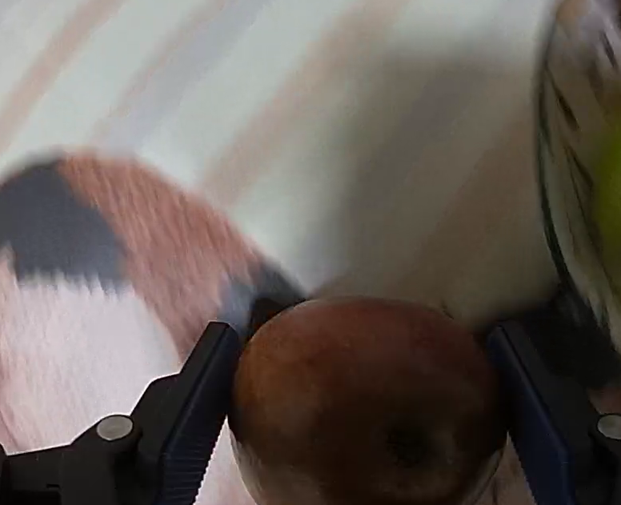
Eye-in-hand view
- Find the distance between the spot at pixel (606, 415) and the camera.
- It's roughly 7.2 cm from the lens.
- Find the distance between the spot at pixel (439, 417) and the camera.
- It's roughly 8.3 cm from the lens.
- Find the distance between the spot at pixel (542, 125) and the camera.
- It's roughly 11.6 cm from the lens.
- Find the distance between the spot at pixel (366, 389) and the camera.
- It's roughly 8.3 cm from the lens.
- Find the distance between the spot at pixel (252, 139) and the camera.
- It's roughly 14.7 cm from the lens.
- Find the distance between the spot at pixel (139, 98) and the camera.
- It's roughly 14.8 cm from the lens.
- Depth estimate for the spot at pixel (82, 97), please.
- Estimated at 14.8 cm.
